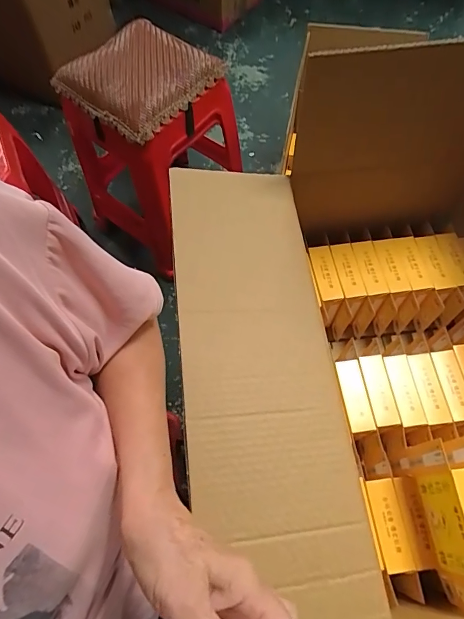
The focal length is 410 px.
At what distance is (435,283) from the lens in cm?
67.1

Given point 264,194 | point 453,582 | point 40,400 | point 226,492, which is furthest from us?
point 264,194

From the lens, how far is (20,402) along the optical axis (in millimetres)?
229

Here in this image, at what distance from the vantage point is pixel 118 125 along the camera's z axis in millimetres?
923

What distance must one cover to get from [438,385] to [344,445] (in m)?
0.26

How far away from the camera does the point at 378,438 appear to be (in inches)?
22.61

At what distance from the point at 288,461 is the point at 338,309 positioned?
33.7cm

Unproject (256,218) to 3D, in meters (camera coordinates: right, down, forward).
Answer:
(0.035, -0.130, 0.584)

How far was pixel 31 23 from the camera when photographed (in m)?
1.58

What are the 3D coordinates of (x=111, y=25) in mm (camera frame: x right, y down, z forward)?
(-532, -1252, 1812)

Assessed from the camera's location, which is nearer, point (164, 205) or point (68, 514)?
point (68, 514)

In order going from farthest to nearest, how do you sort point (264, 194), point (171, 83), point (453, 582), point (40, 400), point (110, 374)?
point (171, 83) > point (264, 194) > point (453, 582) > point (110, 374) > point (40, 400)

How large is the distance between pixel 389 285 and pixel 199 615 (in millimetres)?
567

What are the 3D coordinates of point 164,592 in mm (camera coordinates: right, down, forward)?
(-38, 157, 228)

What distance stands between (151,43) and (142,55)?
0.180 feet

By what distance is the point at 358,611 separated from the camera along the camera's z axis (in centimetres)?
36.1

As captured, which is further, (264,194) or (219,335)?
(264,194)

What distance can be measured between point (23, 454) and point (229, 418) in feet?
0.73

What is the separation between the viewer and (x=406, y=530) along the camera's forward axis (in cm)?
51.8

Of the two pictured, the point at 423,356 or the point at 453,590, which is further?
the point at 423,356

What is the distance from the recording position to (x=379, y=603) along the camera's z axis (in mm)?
369

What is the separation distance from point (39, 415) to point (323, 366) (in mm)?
313

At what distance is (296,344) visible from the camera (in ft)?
1.57
